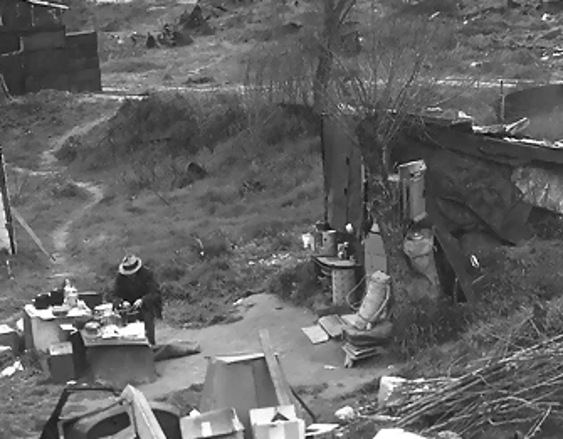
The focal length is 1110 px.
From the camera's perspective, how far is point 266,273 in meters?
13.7

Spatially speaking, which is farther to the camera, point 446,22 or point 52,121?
point 446,22

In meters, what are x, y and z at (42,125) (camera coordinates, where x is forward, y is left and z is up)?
(24.69, 5.36, 2.12)

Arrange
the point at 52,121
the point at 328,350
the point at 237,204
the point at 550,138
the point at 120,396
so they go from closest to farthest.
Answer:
the point at 120,396
the point at 328,350
the point at 550,138
the point at 237,204
the point at 52,121

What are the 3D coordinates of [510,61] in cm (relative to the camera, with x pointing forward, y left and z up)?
(2574, -521, 361)

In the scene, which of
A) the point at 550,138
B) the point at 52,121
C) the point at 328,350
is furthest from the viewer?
the point at 52,121

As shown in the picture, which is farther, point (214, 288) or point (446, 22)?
point (446, 22)

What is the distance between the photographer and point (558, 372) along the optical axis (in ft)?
26.1

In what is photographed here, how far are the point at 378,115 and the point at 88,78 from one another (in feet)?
58.8

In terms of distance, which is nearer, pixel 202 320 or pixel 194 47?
pixel 202 320

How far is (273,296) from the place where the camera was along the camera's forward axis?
12.8 meters

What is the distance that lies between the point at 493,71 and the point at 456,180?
13719mm

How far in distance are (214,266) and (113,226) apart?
3.48 meters

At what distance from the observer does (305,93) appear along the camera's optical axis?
20.5 metres

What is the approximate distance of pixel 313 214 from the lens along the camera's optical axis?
15.8 m

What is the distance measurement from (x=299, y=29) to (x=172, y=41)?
971cm

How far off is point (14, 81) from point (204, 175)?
30.5 feet

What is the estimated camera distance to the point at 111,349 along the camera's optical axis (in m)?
10.4

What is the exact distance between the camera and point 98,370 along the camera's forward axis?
10.4 meters

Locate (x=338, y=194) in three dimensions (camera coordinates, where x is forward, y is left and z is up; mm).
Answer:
(13215, -673, 299)

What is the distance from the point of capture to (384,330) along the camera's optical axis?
10.6 metres

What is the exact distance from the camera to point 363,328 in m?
10.7

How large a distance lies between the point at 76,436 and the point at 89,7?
3980 centimetres
